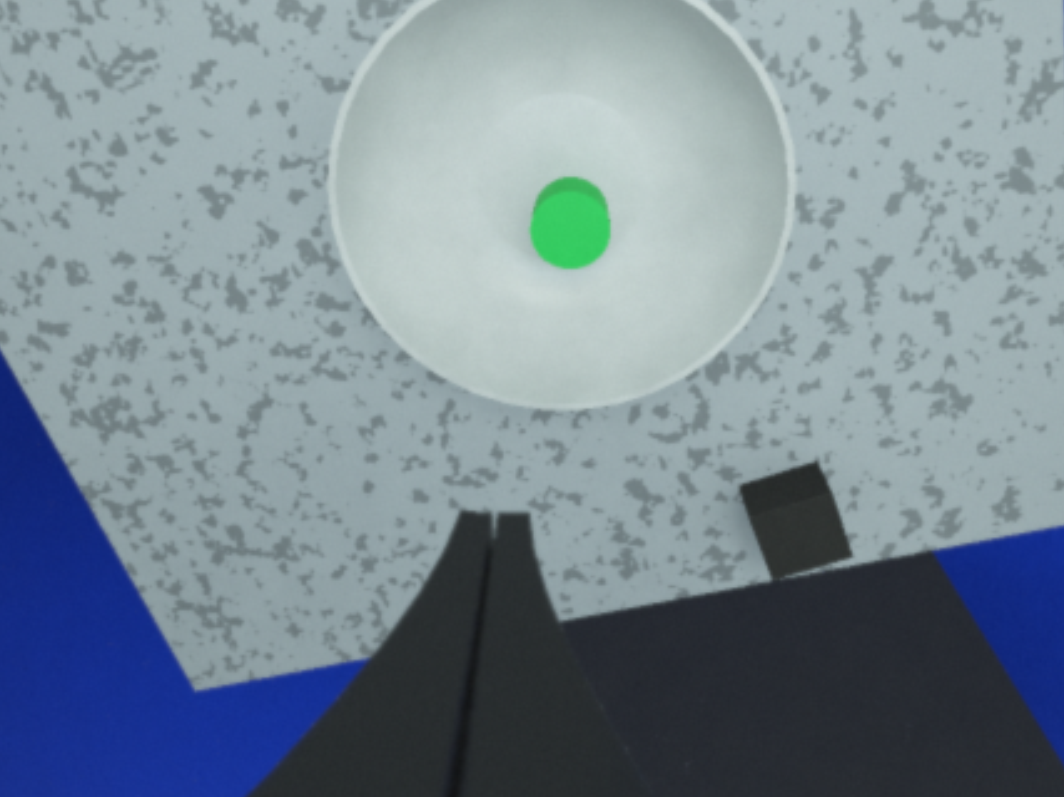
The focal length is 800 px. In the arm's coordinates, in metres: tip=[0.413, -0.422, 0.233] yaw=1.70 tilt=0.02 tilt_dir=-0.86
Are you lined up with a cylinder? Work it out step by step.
Cylinder: pixel (569, 222)
Spot straight below the gripper: (545, 206)
Gap right in the image ≈ 0.010 m
Gap up in the image ≈ -0.007 m
Image right, in the arm's axes = (cos(yaw), sin(yaw)) = (cos(1.70), sin(1.70)) = (-0.129, 0.992)
Image up, in the arm's axes = (-sin(yaw), cos(yaw)) = (-0.992, -0.129)
Move = gap right × image right + gap up × image up = 0.010 × (-0.129, 0.992) + (-0.007) × (-0.992, -0.129) = (0.006, 0.011) m
New position = tip + move = (0.413, -0.422) + (0.006, 0.011) = (0.419, -0.411) m
Distance to move = √(0.006² + 0.011²) = 0.013 m
Lined up (within 0.02 m)? 0.013 < 0.02, so yes
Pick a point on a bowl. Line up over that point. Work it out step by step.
Bowl: pixel (534, 118)
Spot straight below the gripper: (545, 206)
Gap right in the image ≈ -0.006 m
Gap up in the image ≈ 0.031 m
Image right, in the arm's axes = (cos(yaw), sin(yaw)) = (cos(1.70), sin(1.70)) = (-0.129, 0.992)
Image up, in the arm's axes = (-sin(yaw), cos(yaw)) = (-0.992, -0.129)
Move = gap right × image right + gap up × image up = -0.006 × (-0.129, 0.992) + 0.031 × (-0.992, -0.129) = (-0.030, -0.010) m
New position = tip + move = (0.413, -0.422) + (-0.030, -0.010) = (0.383, -0.432) m
Distance to move = √((-0.030)² + (-0.010)²) = 0.032 m
Lined up before moving (within 0.02 m)? 0.032 ≥ 0.02, so no
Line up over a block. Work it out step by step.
Block: pixel (796, 521)
Spot straight below the gripper: (545, 206)
Gap right in the image ≈ 0.125 m
Gap up in the image ≈ -0.157 m
Image right, in the arm's axes = (cos(yaw), sin(yaw)) = (cos(1.70), sin(1.70)) = (-0.129, 0.992)
Image up, in the arm's axes = (-sin(yaw), cos(yaw)) = (-0.992, -0.129)
Move = gap right × image right + gap up × image up = 0.125 × (-0.129, 0.992) + (-0.157) × (-0.992, -0.129) = (0.140, 0.144) m
New position = tip + move = (0.413, -0.422) + (0.140, 0.144) = (0.553, -0.278) m
Distance to move = √(0.140² + 0.144²) = 0.201 m
Lined up before moving (within 0.02 m)? 0.201 ≥ 0.02, so no
